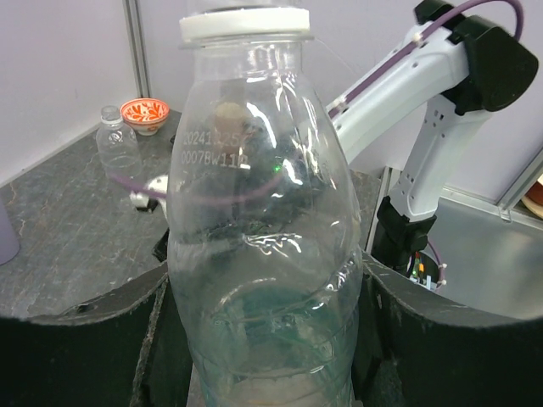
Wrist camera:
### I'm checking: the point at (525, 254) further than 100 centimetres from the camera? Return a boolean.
False

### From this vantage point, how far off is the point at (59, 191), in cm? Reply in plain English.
The camera is separated from the point at (59, 191) by 65.8 centimetres.

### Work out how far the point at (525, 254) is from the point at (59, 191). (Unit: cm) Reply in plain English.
The estimated distance from the point at (59, 191) to the point at (525, 254) is 97.6 centimetres.

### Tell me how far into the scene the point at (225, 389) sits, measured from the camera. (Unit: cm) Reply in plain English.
The distance between the lens and the point at (225, 389) is 8.3 centimetres.

